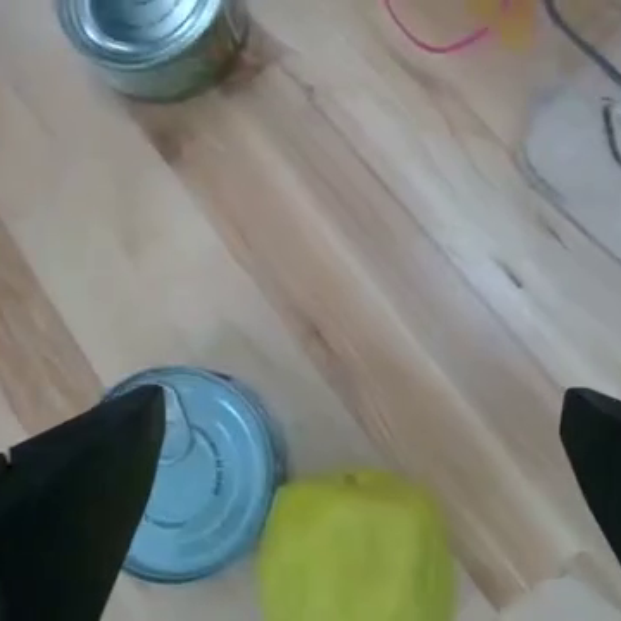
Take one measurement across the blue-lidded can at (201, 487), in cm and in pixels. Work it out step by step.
Real size ≈ 8.2 cm
Endpoints: (190, 367), (210, 575)
Size in the image = sqrt((210 - 190)^2 + (575 - 367)^2) = 209 px
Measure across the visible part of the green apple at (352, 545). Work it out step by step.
Real size ≈ 6.3 cm
Endpoints: (261, 545), (447, 545)
Size in the image = 447 - 261 = 186 px
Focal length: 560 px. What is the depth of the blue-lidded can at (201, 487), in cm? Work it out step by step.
Distance from the camera = focal length * real size / size in the image = 560 * 8.2 / 209 = 22.0 cm
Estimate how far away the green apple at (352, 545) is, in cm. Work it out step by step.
Distance from the camera = focal length * real size / size in the image = 560 * 6.3 / 186 = 19.0 cm
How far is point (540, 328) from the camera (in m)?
0.24
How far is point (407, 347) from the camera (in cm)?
25.0
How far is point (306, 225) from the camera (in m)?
0.27
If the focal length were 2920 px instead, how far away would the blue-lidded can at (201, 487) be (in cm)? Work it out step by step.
Distance from the camera = focal length * real size / size in the image = 2920 * 8.2 / 209 = 114.6 cm
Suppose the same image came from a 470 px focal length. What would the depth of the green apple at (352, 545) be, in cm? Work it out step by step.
Distance from the camera = focal length * real size / size in the image = 470 * 6.3 / 186 = 15.9 cm
